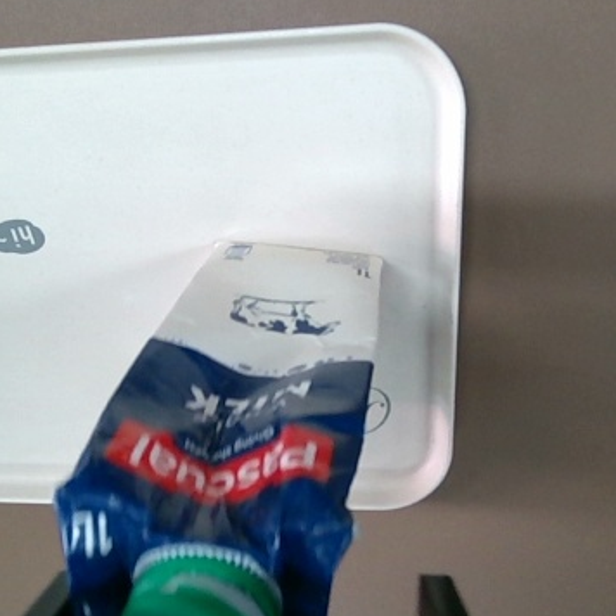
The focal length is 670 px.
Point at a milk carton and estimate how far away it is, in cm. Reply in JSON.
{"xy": [224, 459], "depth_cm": 13.9}
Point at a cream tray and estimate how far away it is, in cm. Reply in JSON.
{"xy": [94, 166], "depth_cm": 29.7}
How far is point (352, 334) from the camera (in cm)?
20.1
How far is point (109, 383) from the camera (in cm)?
33.9
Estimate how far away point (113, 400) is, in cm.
14.6
